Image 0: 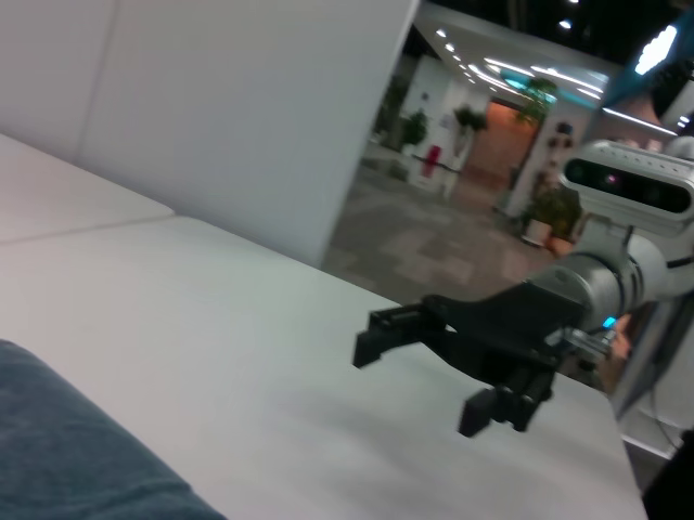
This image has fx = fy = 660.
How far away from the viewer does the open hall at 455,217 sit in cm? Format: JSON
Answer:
{"value_cm": 530.0}
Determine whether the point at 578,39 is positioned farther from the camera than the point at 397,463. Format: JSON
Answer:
{"value": true}
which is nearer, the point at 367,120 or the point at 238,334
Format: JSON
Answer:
{"value": "point at 238,334"}
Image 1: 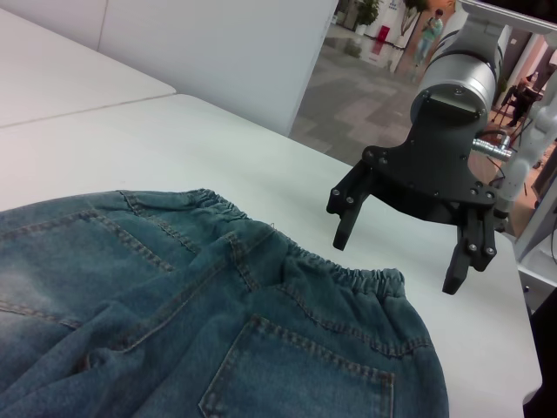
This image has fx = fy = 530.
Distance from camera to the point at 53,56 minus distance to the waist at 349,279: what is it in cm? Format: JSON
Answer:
{"value_cm": 40.0}
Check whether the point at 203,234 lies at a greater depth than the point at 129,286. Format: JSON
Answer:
{"value": true}
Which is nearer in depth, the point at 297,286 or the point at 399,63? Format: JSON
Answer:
{"value": "point at 297,286"}
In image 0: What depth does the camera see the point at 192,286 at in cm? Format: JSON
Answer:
{"value_cm": 64.3}
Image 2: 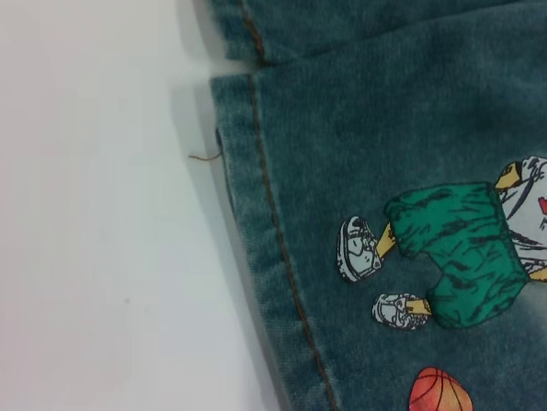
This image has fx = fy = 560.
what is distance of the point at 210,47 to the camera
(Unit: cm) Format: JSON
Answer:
{"value_cm": 21.5}
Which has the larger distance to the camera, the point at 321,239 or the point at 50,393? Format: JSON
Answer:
{"value": "point at 321,239"}
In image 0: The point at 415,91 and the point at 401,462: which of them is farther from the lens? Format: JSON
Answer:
{"value": "point at 415,91"}
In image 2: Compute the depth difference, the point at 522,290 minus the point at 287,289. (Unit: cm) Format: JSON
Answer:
{"value_cm": 3.7}
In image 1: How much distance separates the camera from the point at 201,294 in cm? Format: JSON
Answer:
{"value_cm": 38.6}
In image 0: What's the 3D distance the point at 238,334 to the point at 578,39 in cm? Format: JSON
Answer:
{"value_cm": 485.1}
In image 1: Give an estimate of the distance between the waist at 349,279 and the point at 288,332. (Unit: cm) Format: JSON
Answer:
{"value_cm": 8.9}
